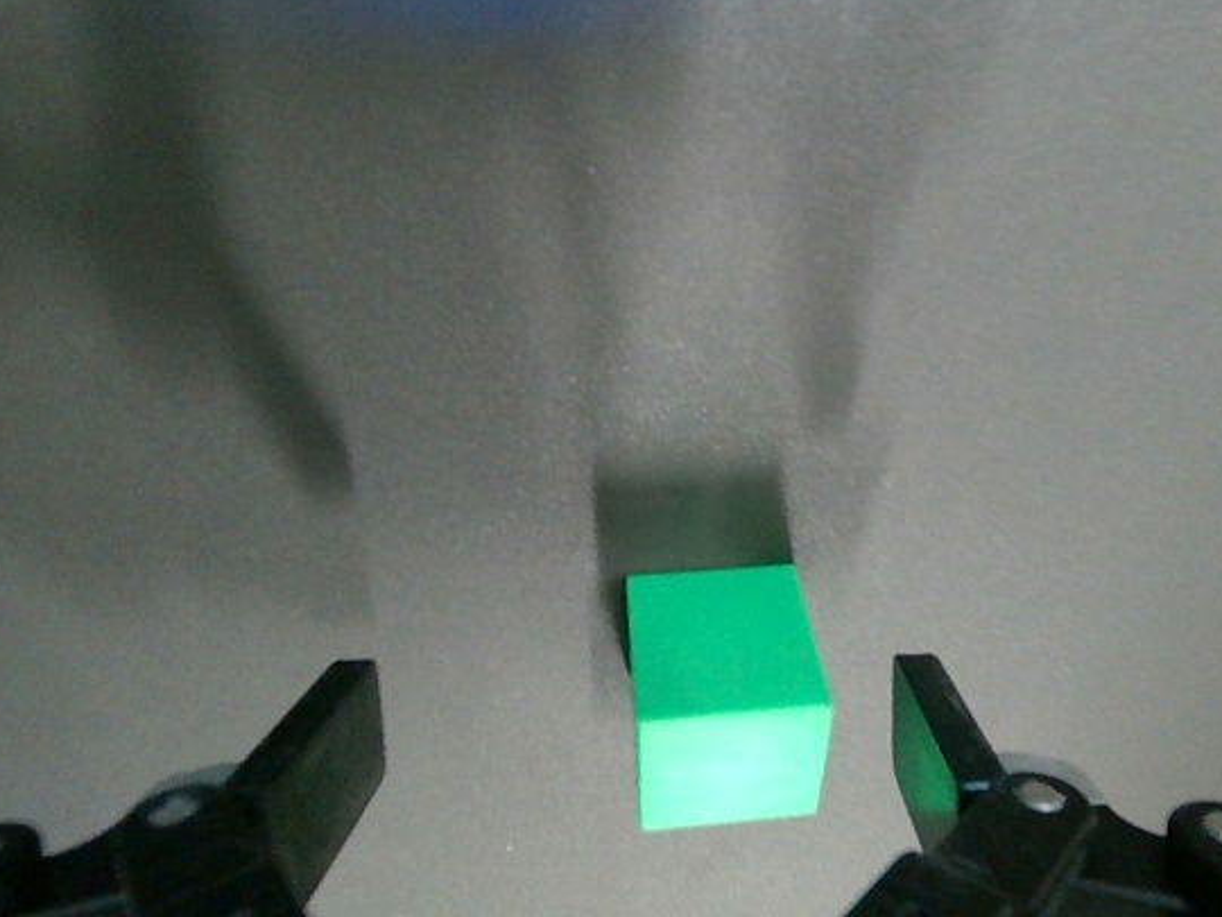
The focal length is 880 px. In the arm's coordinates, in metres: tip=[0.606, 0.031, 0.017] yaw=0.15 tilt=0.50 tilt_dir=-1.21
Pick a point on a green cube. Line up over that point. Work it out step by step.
Green cube: pixel (729, 693)
Spot straight below the gripper: (639, 715)
Error right in the picture ≈ 0.016 m
Error up in the picture ≈ 0.009 m
Picture right, in the arm's axes = (cos(yaw), sin(yaw)) = (cos(0.15), sin(0.15)) = (0.989, 0.149)
Picture up, in the arm's axes = (-sin(yaw), cos(yaw)) = (-0.149, 0.989)
Move = error right × picture right + error up × picture up = 0.016 × (0.989, 0.149) + 0.009 × (-0.149, 0.989) = (0.014, 0.011) m
New position = tip + move = (0.606, 0.031) + (0.014, 0.011) = (0.620, 0.042) m
Distance to move = √(0.014² + 0.011²) = 0.018 m
Lined up before the move (within 0.02 m)? 0.018 < 0.02, so yes
